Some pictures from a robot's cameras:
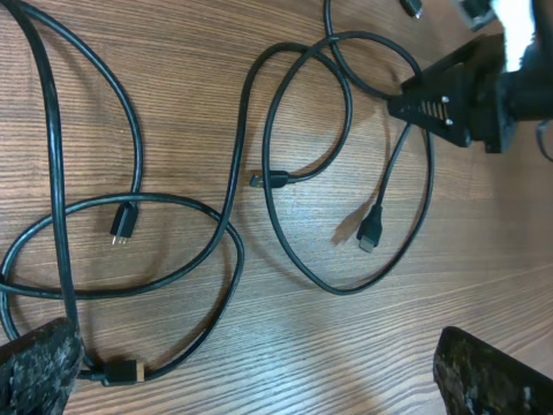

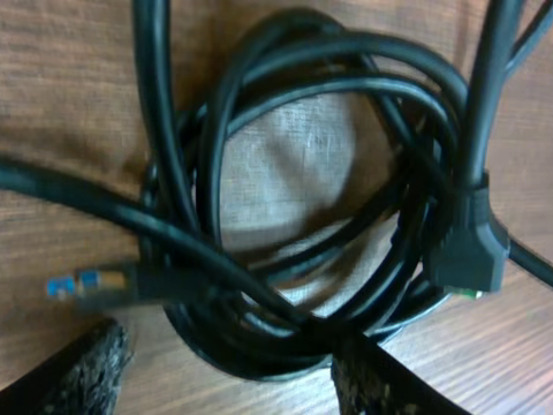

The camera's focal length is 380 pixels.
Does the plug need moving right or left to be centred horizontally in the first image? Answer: left
